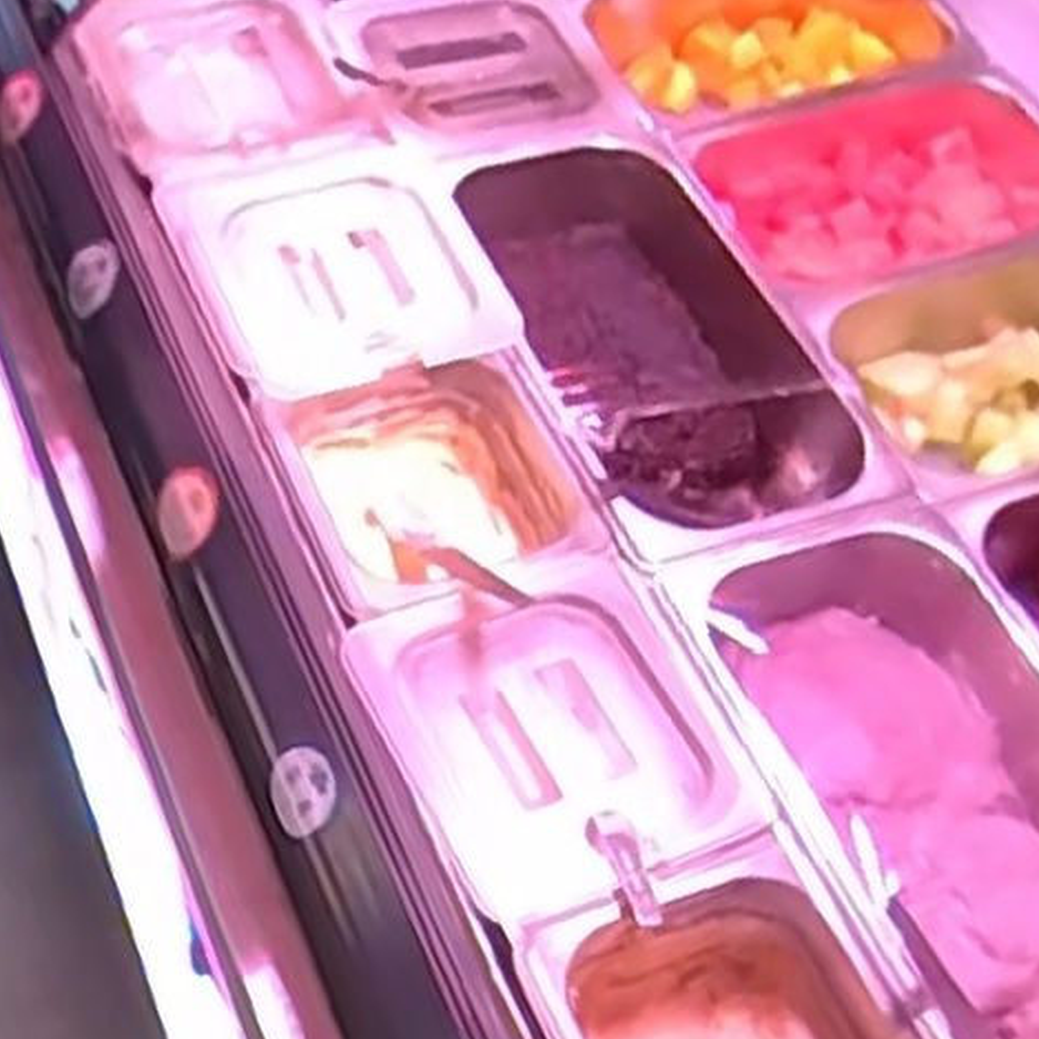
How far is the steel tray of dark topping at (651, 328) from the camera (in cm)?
89.5
